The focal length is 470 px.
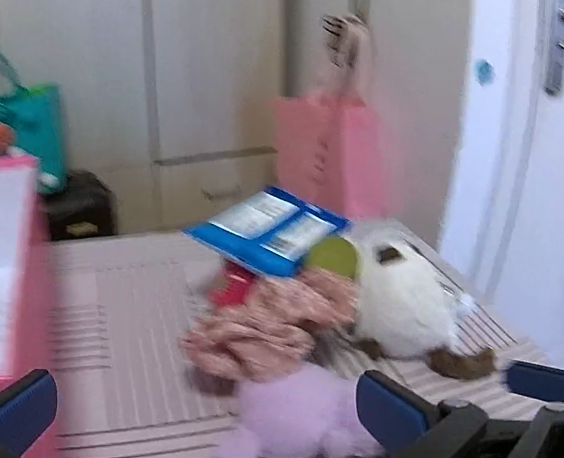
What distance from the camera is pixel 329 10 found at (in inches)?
38.67

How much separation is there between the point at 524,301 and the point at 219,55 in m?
0.891

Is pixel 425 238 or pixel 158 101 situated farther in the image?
pixel 158 101

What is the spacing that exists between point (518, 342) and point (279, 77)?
0.996m

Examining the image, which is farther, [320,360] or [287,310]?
[320,360]

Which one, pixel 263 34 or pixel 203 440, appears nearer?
pixel 203 440

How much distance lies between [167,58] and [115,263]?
768 mm

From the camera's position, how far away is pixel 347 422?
9.26 inches

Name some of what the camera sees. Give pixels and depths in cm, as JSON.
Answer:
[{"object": "purple plush", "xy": [291, 417], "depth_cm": 23.3}]

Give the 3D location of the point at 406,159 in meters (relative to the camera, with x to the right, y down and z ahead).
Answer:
(0.218, -0.120, 0.795)

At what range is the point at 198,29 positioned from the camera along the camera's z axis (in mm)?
1058

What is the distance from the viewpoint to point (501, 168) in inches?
27.75

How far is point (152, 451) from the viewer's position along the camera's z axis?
0.804 feet

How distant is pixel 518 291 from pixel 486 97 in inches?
15.54

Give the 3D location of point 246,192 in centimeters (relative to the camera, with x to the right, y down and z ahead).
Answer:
(-9.7, -10.2, 130.2)

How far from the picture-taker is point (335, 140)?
33.88 inches

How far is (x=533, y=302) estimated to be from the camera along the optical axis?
868 mm

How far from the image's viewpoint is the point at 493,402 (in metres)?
0.299
